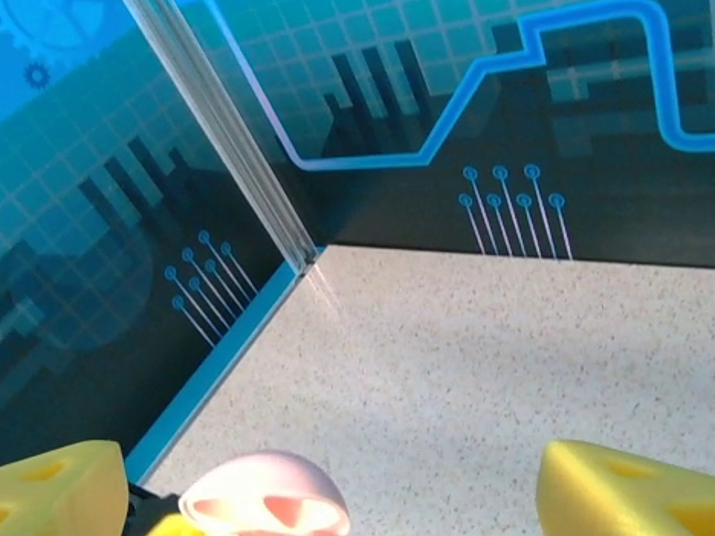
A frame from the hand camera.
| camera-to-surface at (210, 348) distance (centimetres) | 87.2 |
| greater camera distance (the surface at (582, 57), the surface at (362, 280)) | surface at (362, 280) |
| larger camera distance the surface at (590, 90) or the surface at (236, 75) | surface at (236, 75) |
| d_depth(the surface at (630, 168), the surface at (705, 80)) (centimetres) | 9.1 |
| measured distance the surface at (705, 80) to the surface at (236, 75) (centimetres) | 54.1 |
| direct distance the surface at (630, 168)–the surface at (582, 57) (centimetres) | 12.4 |
